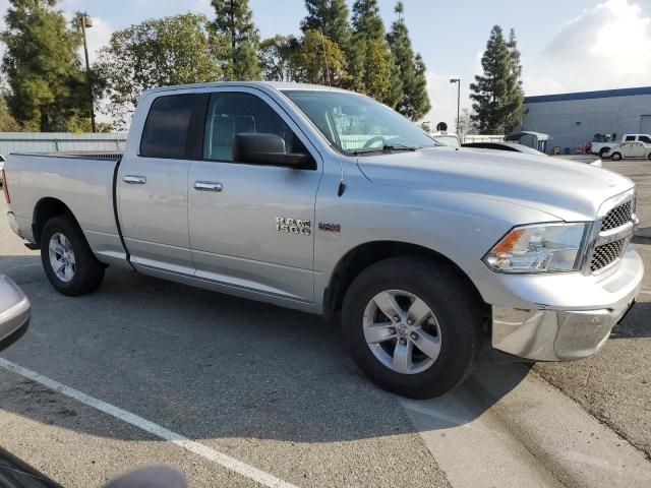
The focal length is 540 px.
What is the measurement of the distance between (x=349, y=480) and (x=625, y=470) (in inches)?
52.6

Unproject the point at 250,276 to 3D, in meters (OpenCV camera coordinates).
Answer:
(-0.55, 0.23, 3.92)

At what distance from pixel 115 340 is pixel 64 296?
154 centimetres

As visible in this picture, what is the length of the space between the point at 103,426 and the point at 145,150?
7.86ft

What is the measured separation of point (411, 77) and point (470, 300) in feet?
192

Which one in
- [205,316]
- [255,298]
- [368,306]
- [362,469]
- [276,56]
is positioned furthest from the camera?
[276,56]

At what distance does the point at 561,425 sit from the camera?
3.01m

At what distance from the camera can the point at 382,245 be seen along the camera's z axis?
3361mm

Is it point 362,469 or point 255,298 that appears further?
point 255,298

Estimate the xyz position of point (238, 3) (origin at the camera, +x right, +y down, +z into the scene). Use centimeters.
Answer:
(-625, -1730, 3866)

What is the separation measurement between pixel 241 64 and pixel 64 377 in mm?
36526

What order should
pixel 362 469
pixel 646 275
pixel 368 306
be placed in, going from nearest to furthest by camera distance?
pixel 362 469
pixel 368 306
pixel 646 275

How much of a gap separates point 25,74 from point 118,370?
110ft

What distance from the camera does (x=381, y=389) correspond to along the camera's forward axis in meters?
3.40

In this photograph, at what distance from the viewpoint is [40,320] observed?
4.76m

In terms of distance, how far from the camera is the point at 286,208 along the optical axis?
356cm

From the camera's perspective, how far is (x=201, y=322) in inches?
185

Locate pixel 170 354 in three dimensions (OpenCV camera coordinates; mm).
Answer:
(-1156, 823, 4008)

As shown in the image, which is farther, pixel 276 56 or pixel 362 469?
pixel 276 56

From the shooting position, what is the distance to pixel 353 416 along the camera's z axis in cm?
311

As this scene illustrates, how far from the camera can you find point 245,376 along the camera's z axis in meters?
3.63

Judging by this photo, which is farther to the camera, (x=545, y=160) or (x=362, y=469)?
(x=545, y=160)

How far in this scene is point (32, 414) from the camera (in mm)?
3162
